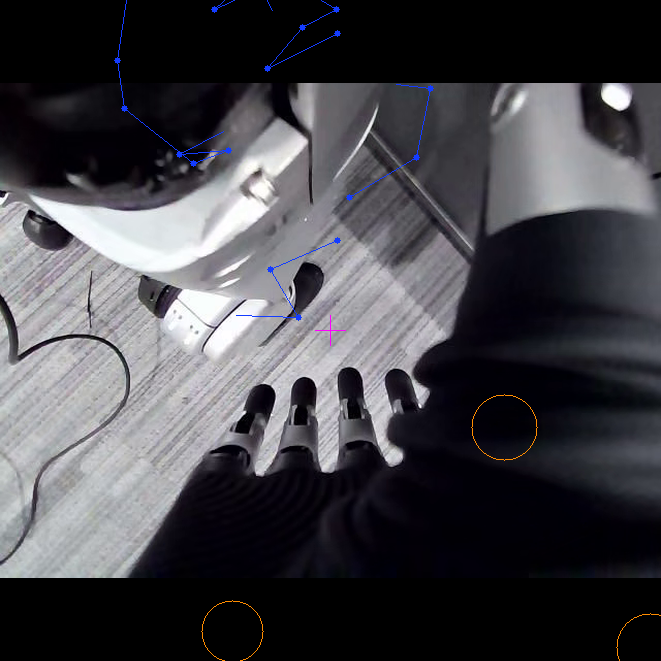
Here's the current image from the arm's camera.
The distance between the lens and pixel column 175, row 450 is 23in.
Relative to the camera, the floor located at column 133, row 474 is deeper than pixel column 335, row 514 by 20in.
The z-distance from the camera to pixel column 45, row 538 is 21in.
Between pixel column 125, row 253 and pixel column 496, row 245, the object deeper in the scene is pixel column 125, row 253.
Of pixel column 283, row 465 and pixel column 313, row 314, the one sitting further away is pixel column 313, row 314.
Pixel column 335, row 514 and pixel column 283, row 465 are 2in apart.
